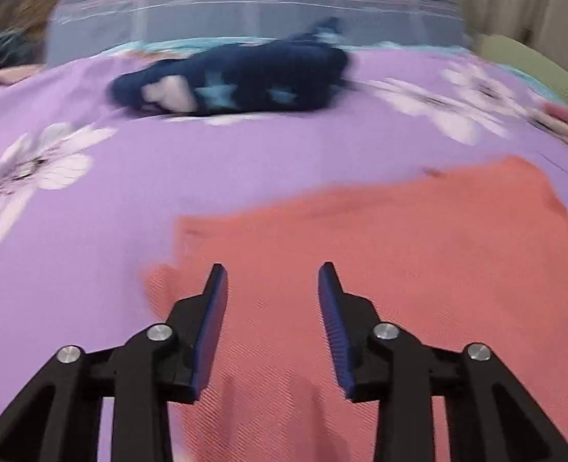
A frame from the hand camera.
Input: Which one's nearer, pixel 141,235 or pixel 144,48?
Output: Pixel 141,235.
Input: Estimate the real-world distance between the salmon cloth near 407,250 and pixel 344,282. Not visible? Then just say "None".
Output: Approx. 6.2 cm.
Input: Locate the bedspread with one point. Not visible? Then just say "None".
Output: 73,250
